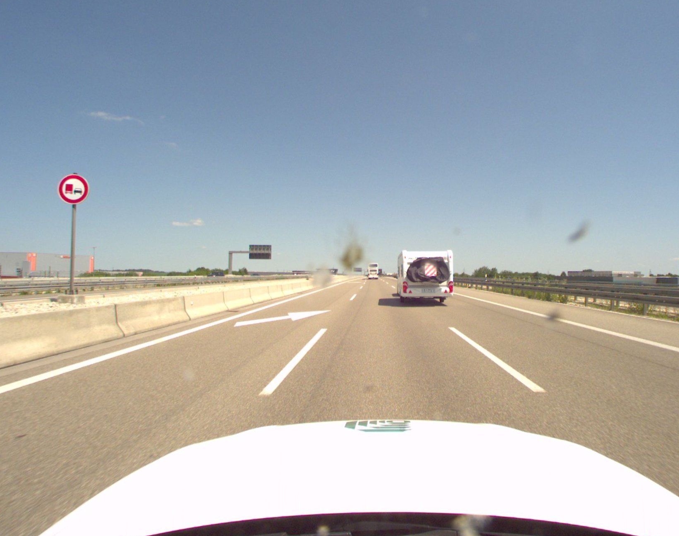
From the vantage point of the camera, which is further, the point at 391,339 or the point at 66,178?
the point at 66,178

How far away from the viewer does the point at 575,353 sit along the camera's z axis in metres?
7.06

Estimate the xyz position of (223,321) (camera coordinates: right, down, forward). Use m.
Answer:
(-3.72, 1.73, 13.55)

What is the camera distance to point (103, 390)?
18.3 ft

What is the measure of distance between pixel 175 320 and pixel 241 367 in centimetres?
714

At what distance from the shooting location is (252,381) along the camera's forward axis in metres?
5.72

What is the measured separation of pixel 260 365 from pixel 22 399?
3.00m

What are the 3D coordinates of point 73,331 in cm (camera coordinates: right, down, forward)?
(-552, 132, 897)

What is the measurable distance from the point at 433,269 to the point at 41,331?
12.5 m

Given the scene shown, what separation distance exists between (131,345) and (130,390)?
396 centimetres

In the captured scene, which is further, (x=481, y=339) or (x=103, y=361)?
(x=481, y=339)

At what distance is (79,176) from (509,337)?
37.3 feet

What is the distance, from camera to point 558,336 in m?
8.98

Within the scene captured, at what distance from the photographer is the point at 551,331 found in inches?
385

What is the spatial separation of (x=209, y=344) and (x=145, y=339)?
77.4 inches

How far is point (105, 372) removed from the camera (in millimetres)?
6685

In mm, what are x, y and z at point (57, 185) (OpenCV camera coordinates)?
(-6975, -2046, 10715)

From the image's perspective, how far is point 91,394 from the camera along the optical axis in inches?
213

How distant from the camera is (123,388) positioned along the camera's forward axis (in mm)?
5691

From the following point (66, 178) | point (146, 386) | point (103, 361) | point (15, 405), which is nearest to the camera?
point (15, 405)

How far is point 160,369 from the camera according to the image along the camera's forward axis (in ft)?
22.1

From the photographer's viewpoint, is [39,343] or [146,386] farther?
[39,343]

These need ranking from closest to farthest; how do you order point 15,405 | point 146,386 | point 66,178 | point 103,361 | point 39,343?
point 15,405
point 146,386
point 103,361
point 39,343
point 66,178
